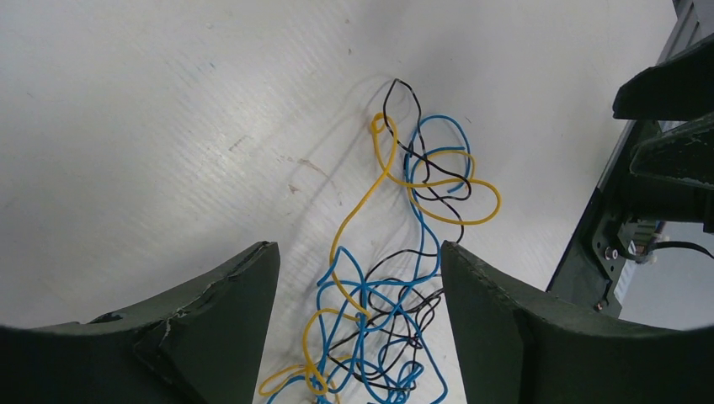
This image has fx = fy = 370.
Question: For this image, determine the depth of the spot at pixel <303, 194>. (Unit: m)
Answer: about 0.198 metres

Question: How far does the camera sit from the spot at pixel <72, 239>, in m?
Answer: about 0.146 metres

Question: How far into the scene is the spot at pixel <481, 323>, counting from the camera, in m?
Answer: about 0.099 metres

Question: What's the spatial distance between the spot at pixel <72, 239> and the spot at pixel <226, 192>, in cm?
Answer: about 6.3 centimetres

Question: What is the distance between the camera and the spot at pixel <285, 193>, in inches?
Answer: about 7.6 inches

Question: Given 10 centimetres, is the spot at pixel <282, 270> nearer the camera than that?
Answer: no

